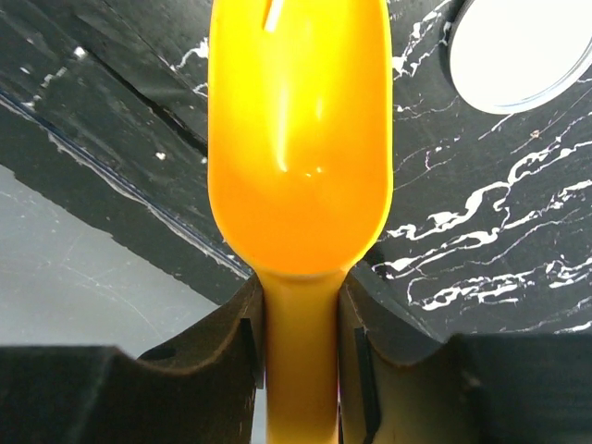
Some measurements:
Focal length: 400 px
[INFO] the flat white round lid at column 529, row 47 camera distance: 8.9 in
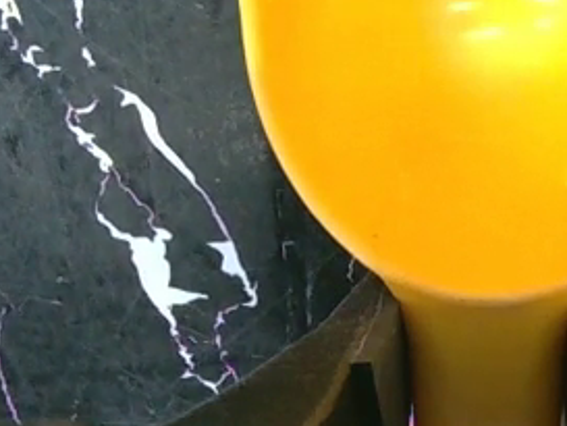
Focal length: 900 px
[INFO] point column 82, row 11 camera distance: 5.9 in
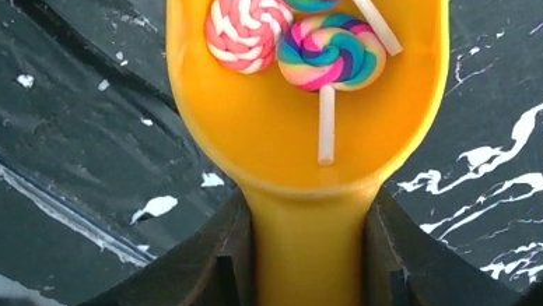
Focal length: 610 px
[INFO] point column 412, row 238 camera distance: 4.0 in
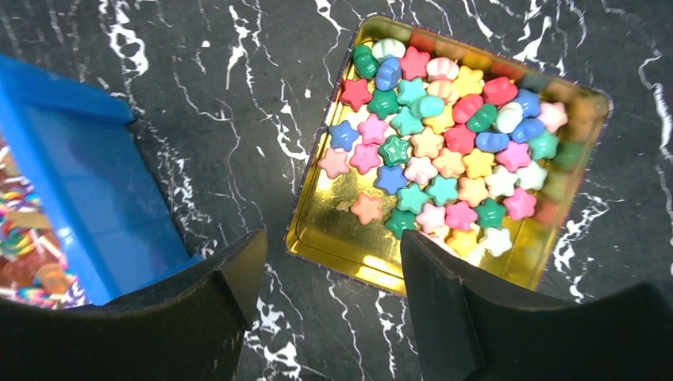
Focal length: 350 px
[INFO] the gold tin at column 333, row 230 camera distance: 10.9 in
